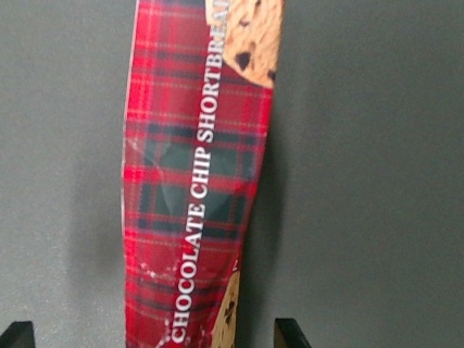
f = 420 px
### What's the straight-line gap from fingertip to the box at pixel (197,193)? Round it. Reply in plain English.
About 0.07 m.

